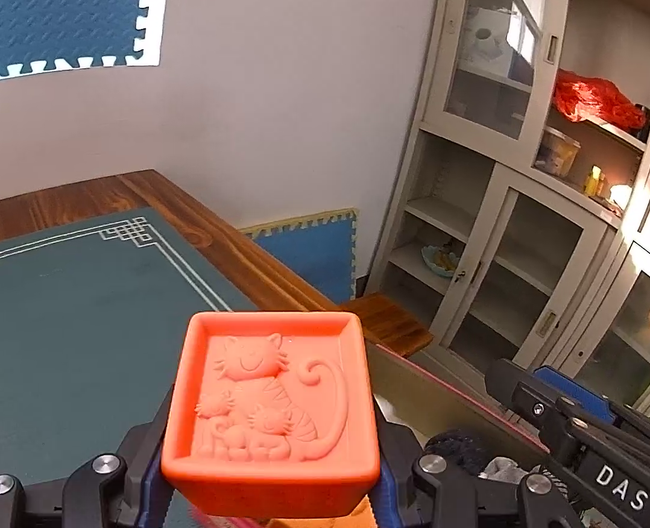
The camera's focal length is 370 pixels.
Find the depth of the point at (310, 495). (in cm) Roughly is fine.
approx. 6 cm
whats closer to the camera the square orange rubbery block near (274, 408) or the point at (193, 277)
the square orange rubbery block near (274, 408)
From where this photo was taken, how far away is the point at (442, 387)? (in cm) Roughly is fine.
approx. 25 cm
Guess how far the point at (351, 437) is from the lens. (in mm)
approx. 68 mm
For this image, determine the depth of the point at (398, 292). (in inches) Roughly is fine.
approx. 64 in
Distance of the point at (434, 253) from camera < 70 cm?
nope
